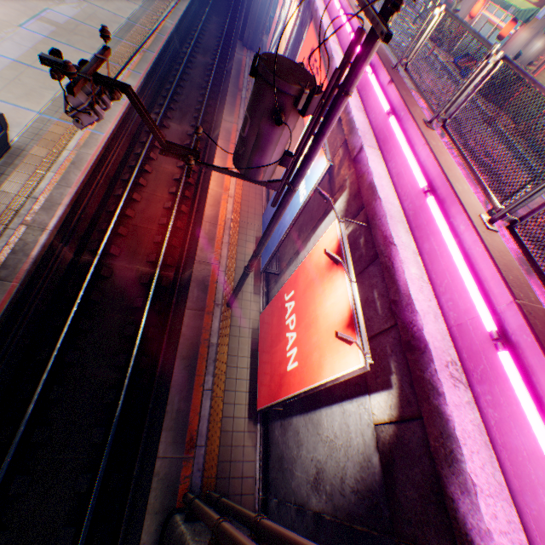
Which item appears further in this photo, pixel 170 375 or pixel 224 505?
pixel 170 375

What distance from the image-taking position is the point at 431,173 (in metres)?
4.34

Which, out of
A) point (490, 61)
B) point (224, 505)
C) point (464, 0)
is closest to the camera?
point (490, 61)

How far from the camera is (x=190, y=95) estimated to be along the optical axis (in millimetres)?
17984

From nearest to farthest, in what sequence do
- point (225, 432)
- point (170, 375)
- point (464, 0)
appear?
point (225, 432) < point (170, 375) < point (464, 0)

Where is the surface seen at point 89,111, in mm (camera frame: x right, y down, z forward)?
(-2563, -2265, 3824)

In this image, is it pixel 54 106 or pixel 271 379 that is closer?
pixel 271 379

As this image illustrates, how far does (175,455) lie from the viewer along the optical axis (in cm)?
684

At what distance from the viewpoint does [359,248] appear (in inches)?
202

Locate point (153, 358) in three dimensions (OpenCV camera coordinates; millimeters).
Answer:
(-3900, 2809, 8945)

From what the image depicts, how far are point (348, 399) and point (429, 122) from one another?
5180 millimetres

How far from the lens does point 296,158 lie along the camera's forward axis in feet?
16.3

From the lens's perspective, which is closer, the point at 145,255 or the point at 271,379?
the point at 271,379

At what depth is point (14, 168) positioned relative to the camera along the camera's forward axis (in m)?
9.38

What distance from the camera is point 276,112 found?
3.77 m

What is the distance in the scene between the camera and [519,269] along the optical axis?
131 inches

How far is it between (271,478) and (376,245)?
248 inches

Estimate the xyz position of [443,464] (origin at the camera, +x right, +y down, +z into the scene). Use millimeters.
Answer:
(1725, 1941, 2754)

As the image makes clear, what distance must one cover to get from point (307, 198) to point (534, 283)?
531 centimetres

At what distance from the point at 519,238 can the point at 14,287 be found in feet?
36.2

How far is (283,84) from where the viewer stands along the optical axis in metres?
3.52

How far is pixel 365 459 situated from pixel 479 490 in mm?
1817

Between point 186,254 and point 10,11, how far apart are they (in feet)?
52.6
